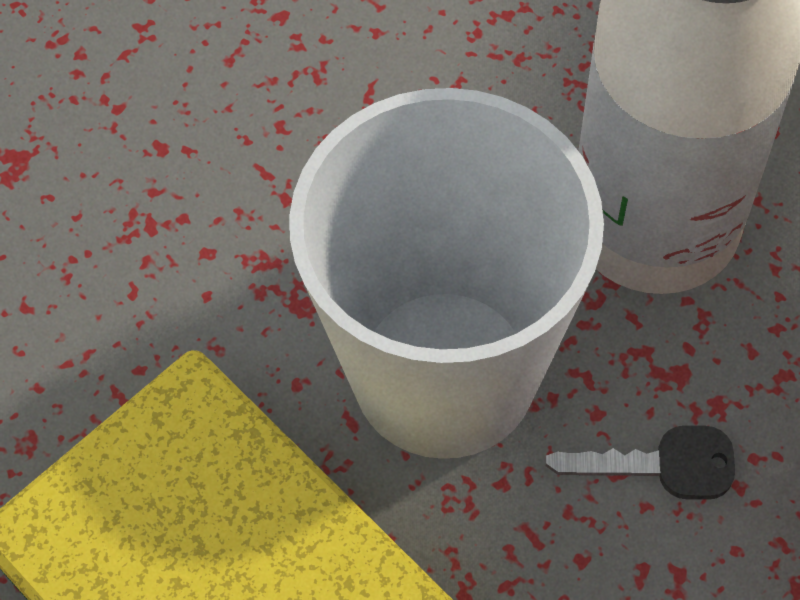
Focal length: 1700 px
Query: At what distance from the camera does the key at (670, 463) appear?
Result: About 418 mm.
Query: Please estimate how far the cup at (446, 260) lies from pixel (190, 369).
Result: About 70 mm.
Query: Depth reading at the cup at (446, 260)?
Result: About 426 mm.
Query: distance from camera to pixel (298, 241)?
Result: About 360 mm.
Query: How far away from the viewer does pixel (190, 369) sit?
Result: About 406 mm.
